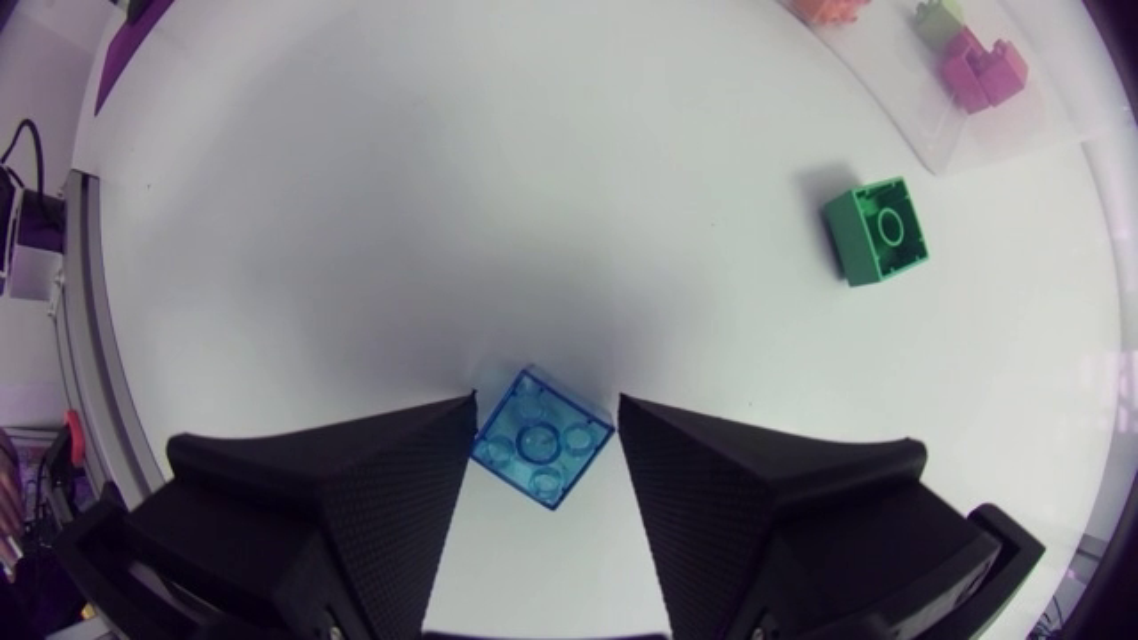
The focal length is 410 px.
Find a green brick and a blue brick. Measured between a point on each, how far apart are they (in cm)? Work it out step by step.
Green brick: at (879, 232), depth: about 10.3 cm
Blue brick: at (541, 438), depth: about 11.3 cm
Gap in the image plane: about 13.0 cm
Depth gap = 11.3 - 10.3 = 1.0 cm
Total distance = sqrt(gap in the image plane^2 + depth gap^2) = sqrt(13.0^2 + 1.0^2) = 13.0 cm
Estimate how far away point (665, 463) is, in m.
0.087
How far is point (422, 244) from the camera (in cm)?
13.4
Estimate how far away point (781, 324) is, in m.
0.123
